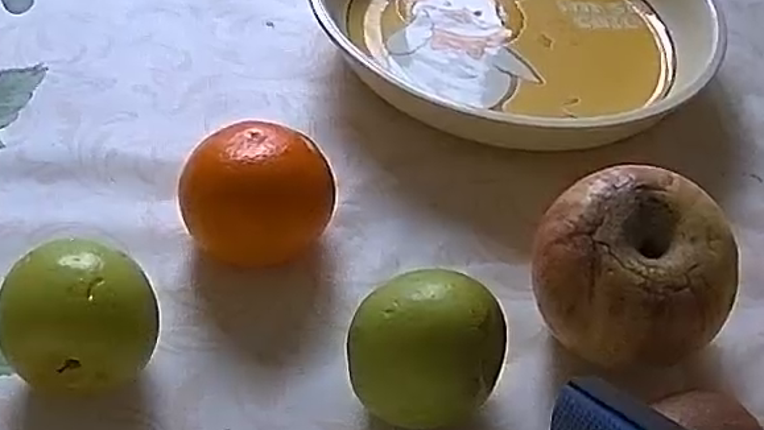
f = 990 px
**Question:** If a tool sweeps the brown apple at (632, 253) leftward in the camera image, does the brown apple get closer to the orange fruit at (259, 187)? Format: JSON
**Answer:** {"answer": "yes"}

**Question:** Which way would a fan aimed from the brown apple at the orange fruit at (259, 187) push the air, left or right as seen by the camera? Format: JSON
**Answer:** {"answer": "left"}

